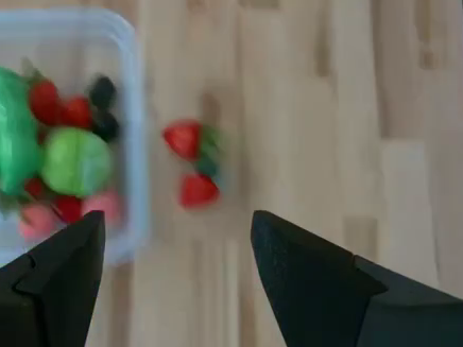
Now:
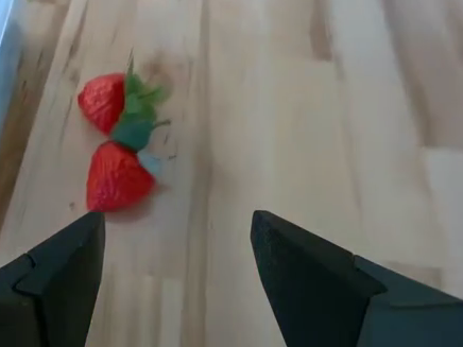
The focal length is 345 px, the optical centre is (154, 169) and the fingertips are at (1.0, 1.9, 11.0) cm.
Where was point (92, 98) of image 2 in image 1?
[178, 141]
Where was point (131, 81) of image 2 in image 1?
[203, 130]
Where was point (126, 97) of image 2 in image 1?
[201, 142]
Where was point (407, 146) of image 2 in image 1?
[372, 140]
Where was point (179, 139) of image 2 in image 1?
[226, 148]
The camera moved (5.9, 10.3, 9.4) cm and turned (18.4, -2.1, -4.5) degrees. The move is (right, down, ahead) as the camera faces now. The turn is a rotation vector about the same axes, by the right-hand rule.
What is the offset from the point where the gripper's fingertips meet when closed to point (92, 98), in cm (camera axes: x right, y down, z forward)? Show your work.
Same point in image 1: (178, 141)
Lens distortion: small
Corrected for the turn = (178, 141) rotated by (-18.4, 2.1, 4.5) degrees = (189, 256)
Disparity in y = 256 - 98 = 158 px
Pixels from centre = 256 - 169 = 87 px
Depth = (focal length · move down - pixels from centre · move ahead) / disparity = (345 · 10.3 - 87 · 9.4) / 158 = (3553.5 - 817.8) / 158 = 2735.7 / 158 = 17.3 cm
Right of the camera = (x - centre x) · depth / focal length = (92 - 154) · 17.3 / 345 = -3.1 cm
Down from the camera = (y - centre y) · depth / focal length = (98 - 169) · 17.3 / 345 = -3.6 cm
Offset = (right, down, depth) - fingertips = (-3.1, -3.6, 17.3) - (1.0, 1.9, 11.0) = (-4.1, -5.5, 6.3) cm
Would closing now pinch that exact spot? no
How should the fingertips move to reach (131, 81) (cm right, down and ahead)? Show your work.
Same point in image 1: (203, 130)
Lens distortion: small
Corrected for the turn = (203, 130) rotated by (-18.4, 2.1, 4.5) degrees = (216, 247)
Disparity in y = 247 - 81 = 166 px
Pixels from centre = 247 - 169 = 78 px
Depth = (focal length · move down - pixels from centre · move ahead) / disparity = (345 · 10.3 - 78 · 9.4) / 166 = (3553.5 - 733.2) / 166 = 2820.3 / 166 = 17.0 cm
Right of the camera = (x - centre x) · depth / focal length = (131 - 154) · 17.0 / 345 = -1.1 cm
Down from the camera = (y - centre y) · depth / focal length = (81 - 169) · 17.0 / 345 = -4.3 cm
Offset = (right, down, depth) - fingertips = (-1.1, -4.3, 17.0) - (1.0, 1.9, 11.0) = (-2.1, -6.2, 6.0) cm
Would closing now pinch that exact spot? no
